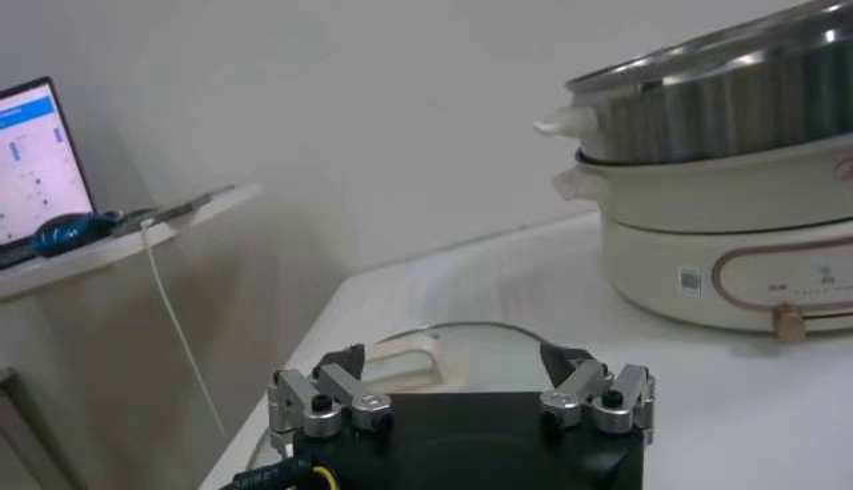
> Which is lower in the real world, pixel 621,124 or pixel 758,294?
It's pixel 758,294.
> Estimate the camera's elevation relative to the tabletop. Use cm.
The camera is at 23.8cm.
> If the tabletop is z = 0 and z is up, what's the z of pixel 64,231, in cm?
Its height is 23.1cm.
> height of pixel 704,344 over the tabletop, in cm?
Its height is 0.0cm.
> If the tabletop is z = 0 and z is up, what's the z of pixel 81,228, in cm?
It's 22.9cm up.
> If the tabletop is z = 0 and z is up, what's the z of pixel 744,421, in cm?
Its height is 0.0cm.
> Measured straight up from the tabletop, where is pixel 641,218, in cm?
It's 10.1cm up.
